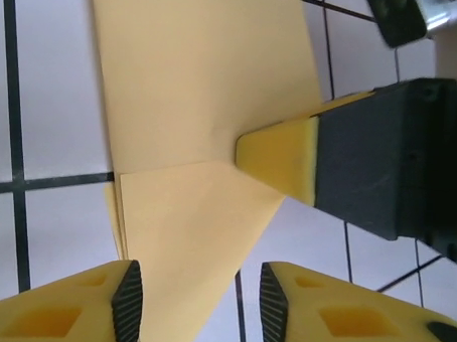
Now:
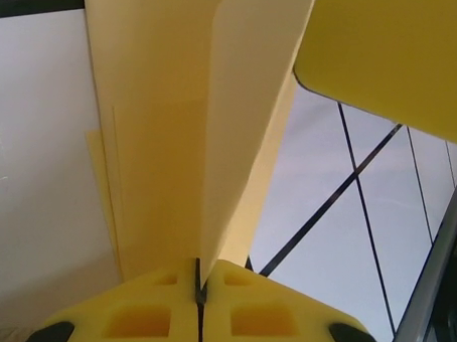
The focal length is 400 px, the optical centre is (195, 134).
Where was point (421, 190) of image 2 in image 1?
hidden
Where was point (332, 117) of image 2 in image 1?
[338, 257]
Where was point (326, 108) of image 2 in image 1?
[334, 250]
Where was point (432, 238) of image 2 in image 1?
out of view
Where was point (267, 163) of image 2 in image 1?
hidden
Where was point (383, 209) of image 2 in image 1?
hidden
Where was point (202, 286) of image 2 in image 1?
on the gripper
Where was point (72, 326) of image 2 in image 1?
on the gripper
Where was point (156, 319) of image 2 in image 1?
on the gripper
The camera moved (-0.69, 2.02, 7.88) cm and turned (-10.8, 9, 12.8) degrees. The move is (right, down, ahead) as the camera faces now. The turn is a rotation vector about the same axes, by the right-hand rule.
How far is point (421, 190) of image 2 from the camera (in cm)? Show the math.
Same point in image 1: hidden, so can't triangulate
Estimated depth: about 28.8 cm
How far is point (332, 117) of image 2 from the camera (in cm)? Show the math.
Same point in image 1: (338, 257)
Lens distortion: small
Without the rotation = (338, 257) rotated by (10.8, -9, -12.8) degrees = (281, 150)
Parallax in x = 281 - 332 = -51 px
Pixels from centre = 281 - 195 = 86 px
Depth = (focal length * move right - pixels from centre * move ahead) / parallax = (400 * (-0.69) - 86 * 7.88) / (-51) = (-276 - 677.68) / (-51) = -953.68 / (-51) = 18.7 cm
